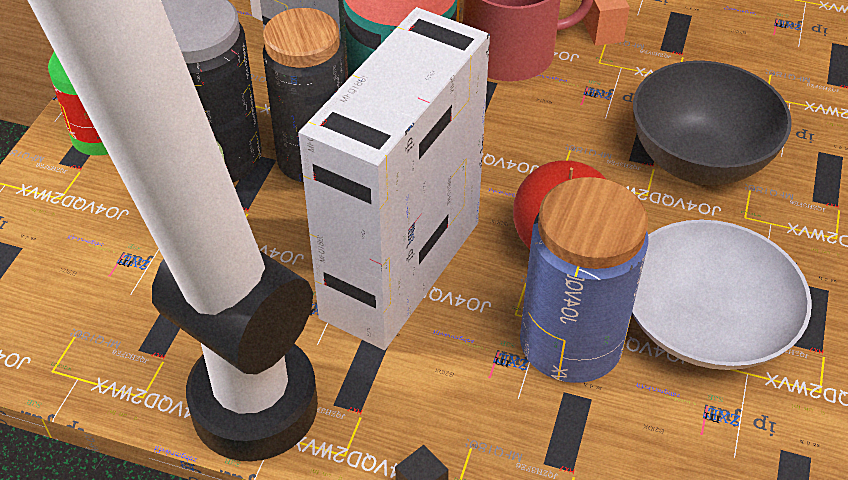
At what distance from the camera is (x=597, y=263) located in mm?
709

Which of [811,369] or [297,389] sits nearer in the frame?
[297,389]

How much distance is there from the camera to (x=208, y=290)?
2.108 ft

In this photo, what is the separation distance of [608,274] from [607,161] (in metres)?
0.26

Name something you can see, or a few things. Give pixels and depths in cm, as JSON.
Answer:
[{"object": "jar", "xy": [299, 76], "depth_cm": 84.6}]

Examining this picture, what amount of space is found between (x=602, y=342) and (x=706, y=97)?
31.1 cm

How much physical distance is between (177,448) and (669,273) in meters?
0.39

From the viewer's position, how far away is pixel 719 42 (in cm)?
106.5

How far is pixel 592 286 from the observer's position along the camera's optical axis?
2.366 ft

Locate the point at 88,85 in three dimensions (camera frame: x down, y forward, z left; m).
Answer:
(-0.069, 0.499, 0.149)

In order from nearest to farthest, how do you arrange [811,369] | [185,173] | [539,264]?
[185,173] < [539,264] < [811,369]

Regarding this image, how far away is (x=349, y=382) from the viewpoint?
81.2 cm

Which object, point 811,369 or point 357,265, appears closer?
point 357,265

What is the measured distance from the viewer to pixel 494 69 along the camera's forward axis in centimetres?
102.0

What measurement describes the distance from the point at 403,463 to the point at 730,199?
376mm

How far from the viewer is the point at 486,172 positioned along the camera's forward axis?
95.1 centimetres

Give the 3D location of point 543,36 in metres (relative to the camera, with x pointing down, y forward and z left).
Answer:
(-0.182, 1.000, -0.107)

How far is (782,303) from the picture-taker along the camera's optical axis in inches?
33.13
